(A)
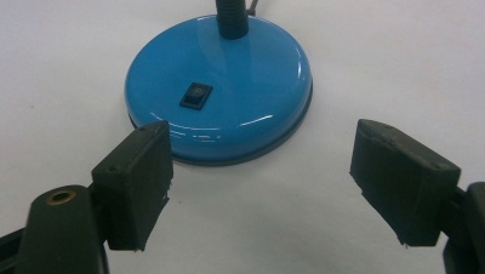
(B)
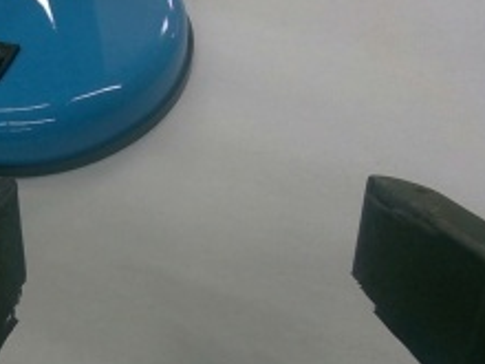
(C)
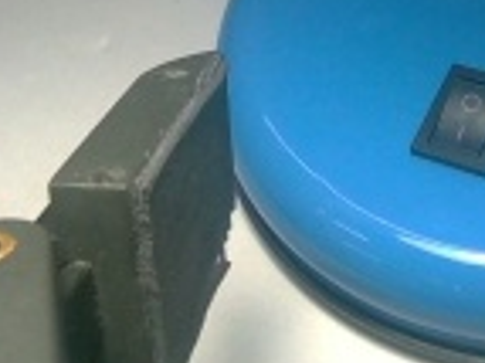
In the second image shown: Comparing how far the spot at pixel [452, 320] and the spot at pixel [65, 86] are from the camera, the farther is the spot at pixel [65, 86].
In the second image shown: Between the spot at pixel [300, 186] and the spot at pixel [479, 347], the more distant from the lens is the spot at pixel [300, 186].
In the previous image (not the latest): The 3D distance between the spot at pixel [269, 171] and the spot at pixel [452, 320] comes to 11.7 centimetres.
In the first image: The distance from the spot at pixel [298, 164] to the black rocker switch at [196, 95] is 8.2 centimetres.
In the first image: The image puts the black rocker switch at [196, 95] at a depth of 17.7 centimetres.
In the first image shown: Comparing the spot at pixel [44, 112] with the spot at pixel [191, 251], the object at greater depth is the spot at pixel [44, 112].
